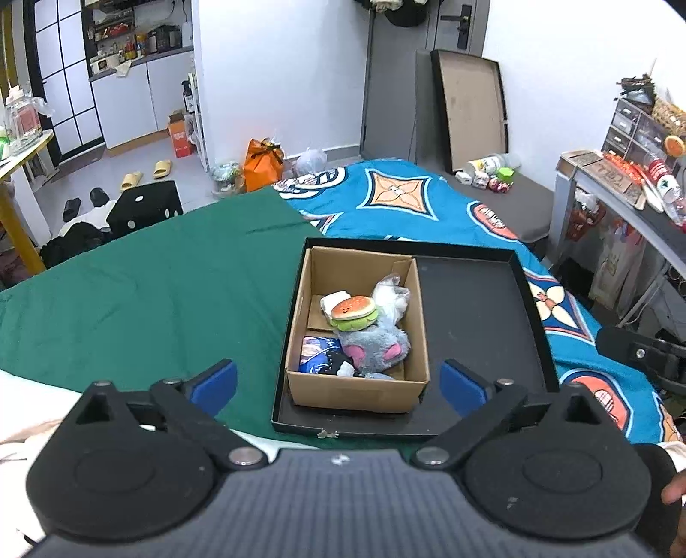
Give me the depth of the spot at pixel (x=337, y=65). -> From the lens, the spot at pixel (x=337, y=65) is about 137.0 centimeters away.
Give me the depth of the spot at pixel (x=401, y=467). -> From the lens, the spot at pixel (x=401, y=467) is about 5.5 centimeters away.
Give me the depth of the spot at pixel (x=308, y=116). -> From the lens, the spot at pixel (x=308, y=116) is about 151.5 centimeters away.
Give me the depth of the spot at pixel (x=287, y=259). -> From the lens, the spot at pixel (x=287, y=259) is about 56.2 centimeters away.
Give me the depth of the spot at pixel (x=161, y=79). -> From the lens, the spot at pixel (x=161, y=79) is about 174.9 centimeters away.
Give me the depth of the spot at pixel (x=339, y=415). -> From the lens, the spot at pixel (x=339, y=415) is about 36.2 centimeters away.
